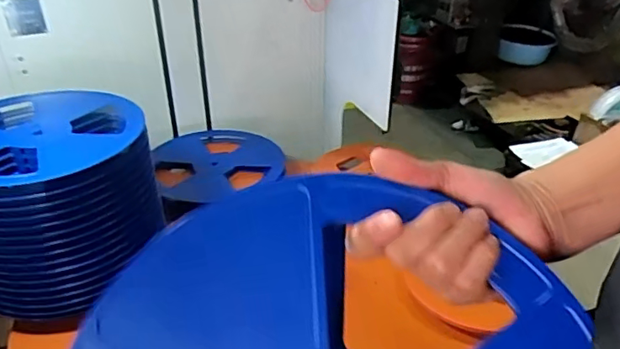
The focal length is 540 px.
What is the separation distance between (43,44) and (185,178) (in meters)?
0.42

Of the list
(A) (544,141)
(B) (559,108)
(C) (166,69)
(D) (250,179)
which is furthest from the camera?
(B) (559,108)

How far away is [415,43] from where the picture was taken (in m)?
2.75

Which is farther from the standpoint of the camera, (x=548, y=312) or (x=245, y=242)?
(x=245, y=242)

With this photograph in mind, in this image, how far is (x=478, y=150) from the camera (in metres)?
2.58

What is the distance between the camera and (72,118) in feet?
3.26

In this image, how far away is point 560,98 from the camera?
2501 mm

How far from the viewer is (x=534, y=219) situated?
0.33m

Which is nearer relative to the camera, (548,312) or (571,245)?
(548,312)

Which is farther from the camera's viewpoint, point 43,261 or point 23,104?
point 23,104

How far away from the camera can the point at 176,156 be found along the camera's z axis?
51.48 inches

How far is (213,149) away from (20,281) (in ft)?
1.90

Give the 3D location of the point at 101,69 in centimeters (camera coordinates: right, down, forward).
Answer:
(-48.9, -24.7, 131.5)

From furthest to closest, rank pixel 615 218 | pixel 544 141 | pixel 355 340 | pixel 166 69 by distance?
pixel 544 141 → pixel 166 69 → pixel 355 340 → pixel 615 218

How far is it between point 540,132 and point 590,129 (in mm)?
214

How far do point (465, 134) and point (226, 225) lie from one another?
7.979 ft

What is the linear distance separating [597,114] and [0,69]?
2076mm

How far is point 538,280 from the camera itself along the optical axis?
11.99 inches

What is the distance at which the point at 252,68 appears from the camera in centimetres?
160.7

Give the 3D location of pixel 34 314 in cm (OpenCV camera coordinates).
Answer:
(-44.8, 23.1, 91.7)

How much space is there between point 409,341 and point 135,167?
20.85 inches

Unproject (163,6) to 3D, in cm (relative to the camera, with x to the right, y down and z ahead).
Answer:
(-34.2, -39.5, 130.4)

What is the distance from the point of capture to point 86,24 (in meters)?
1.25
